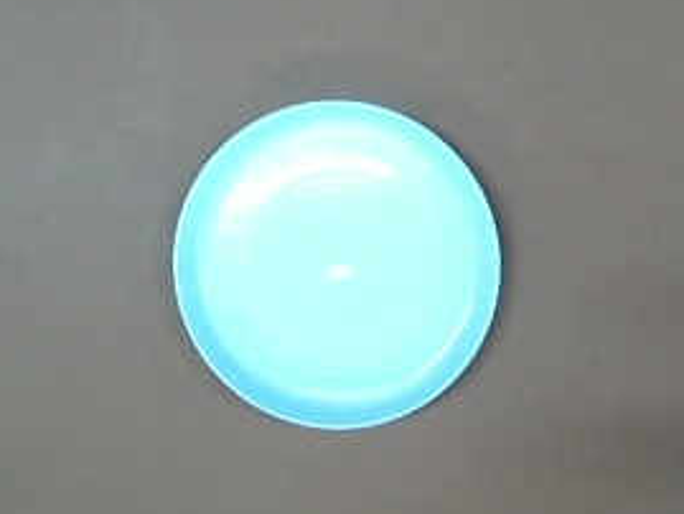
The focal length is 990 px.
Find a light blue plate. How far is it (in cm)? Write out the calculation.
Pixel: (336, 240)
Endpoints: (336, 100), (336, 428)
Span in the image = 428 - 100 = 328 px
Physical span ≈ 18.7 cm
Distance = focal length × physical span / span in the image = 990 × 18.7 / 328 = 56.4 cm
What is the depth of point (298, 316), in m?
0.578
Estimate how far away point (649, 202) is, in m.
0.567
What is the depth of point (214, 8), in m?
0.564
